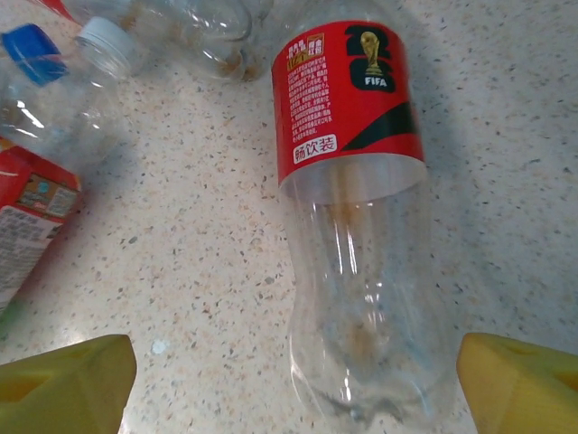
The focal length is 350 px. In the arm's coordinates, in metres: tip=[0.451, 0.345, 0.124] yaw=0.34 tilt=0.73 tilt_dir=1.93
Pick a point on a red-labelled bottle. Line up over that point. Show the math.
Red-labelled bottle: at (331, 127)
Where the gripper would land: (299, 335)
Offset right in the picture ≈ 0.016 m
Offset up in the picture ≈ 0.084 m
Picture right, in the arm's axes = (cos(yaw), sin(yaw)) = (cos(0.34), sin(0.34)) = (0.943, 0.333)
Picture up, in the arm's axes = (-sin(yaw), cos(yaw)) = (-0.333, 0.943)
Move = offset right × picture right + offset up × picture up = 0.016 × (0.943, 0.333) + 0.084 × (-0.333, 0.943) = (-0.013, 0.085) m
New position = tip + move = (0.451, 0.345) + (-0.013, 0.085) = (0.438, 0.430) m
Distance to move = √((-0.013)² + 0.085²) = 0.086 m
Lined up to begin with (within 0.02 m)? 0.086 ≥ 0.02, so no
